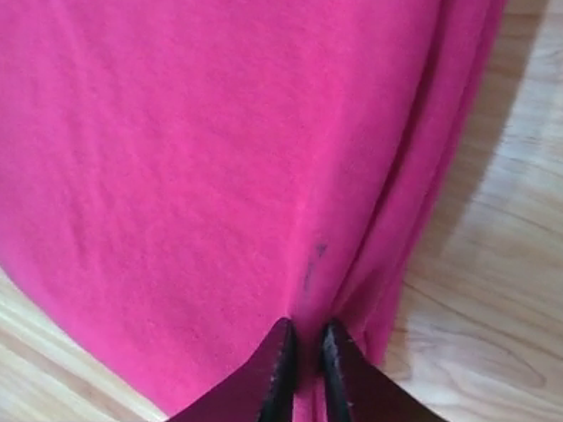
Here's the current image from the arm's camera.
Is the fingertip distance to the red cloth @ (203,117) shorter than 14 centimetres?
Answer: Yes
